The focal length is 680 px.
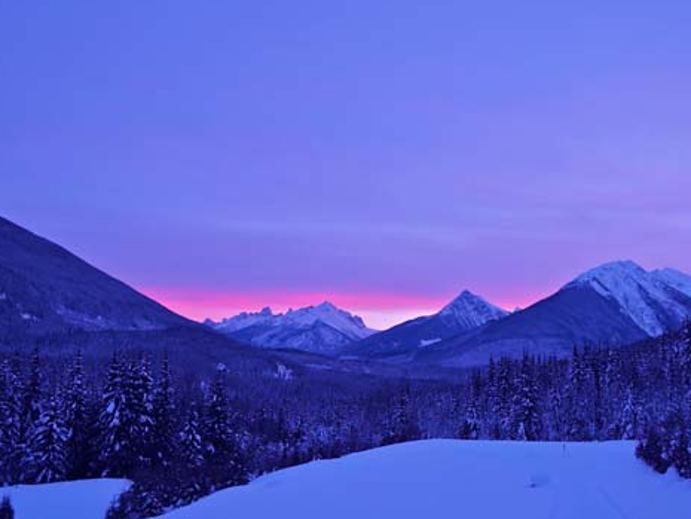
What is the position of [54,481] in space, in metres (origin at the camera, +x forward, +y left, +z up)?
(57.69, 23.75, -18.08)

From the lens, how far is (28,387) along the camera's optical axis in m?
63.8

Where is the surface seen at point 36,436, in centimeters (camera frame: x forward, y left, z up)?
(5800, 2535, -1451)

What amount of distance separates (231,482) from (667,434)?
30.2 meters

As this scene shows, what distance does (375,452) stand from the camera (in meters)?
33.1

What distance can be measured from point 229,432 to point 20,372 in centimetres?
2449

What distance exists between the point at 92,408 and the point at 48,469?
562 cm

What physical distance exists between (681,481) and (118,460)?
43660mm

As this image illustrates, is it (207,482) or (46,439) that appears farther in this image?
(46,439)

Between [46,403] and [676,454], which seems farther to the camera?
[46,403]

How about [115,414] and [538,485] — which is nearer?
[538,485]

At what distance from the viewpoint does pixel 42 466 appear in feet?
188

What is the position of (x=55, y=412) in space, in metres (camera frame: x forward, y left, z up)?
(57.62, 23.67, -12.50)

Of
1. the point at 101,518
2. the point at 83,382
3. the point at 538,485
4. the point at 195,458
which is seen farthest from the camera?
the point at 83,382

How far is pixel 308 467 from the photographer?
29.3 meters

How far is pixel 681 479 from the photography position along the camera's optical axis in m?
24.1

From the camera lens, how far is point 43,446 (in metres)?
57.4

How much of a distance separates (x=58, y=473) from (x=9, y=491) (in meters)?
10.3

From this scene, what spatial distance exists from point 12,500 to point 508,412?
173ft

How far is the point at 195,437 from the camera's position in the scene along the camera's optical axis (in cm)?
5358

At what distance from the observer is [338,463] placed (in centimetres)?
2957

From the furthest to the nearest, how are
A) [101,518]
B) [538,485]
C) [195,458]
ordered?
[195,458]
[101,518]
[538,485]

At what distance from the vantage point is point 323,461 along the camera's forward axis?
31.6 meters
